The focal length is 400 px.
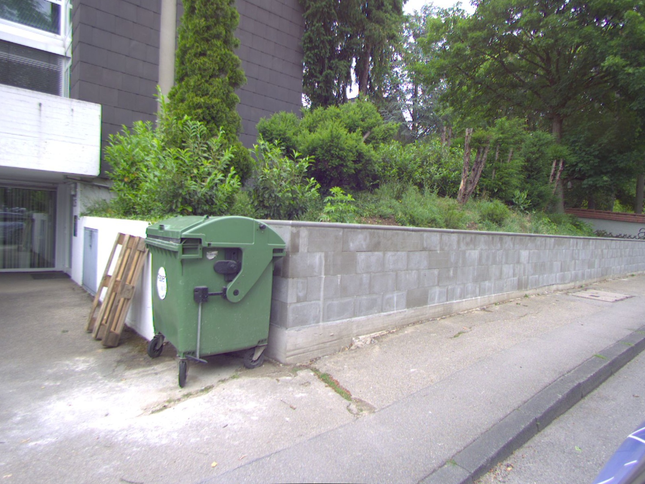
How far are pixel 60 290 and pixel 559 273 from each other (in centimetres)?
1016

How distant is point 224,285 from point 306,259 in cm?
96

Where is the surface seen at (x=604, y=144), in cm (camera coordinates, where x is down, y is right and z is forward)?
(-419, 1263, 1796)

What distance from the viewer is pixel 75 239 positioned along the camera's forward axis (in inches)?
323

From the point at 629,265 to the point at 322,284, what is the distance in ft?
42.9

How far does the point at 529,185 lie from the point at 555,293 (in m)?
6.65

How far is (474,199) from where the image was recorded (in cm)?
1223

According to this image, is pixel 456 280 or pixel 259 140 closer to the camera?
pixel 259 140

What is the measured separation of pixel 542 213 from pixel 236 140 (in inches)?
450

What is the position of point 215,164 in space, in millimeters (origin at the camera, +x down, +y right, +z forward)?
(-984, -1422, 5287)

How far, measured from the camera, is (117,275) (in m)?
4.72

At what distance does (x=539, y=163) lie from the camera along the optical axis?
45.7 feet

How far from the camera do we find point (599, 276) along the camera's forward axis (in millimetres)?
10843

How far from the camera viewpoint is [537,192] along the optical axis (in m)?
13.7

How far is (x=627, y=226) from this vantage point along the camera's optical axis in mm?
20908

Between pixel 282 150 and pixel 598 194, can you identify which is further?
pixel 598 194

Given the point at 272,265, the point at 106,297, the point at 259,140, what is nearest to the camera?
the point at 272,265

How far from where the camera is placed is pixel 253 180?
19.6ft

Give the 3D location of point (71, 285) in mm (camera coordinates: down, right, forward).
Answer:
(798, -4791, 7638)

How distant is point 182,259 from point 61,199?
823 centimetres

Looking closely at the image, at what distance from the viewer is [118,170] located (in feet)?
22.0

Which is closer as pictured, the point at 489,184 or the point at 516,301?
the point at 516,301

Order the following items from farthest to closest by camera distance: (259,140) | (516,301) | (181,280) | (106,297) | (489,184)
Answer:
(489,184)
(516,301)
(259,140)
(106,297)
(181,280)
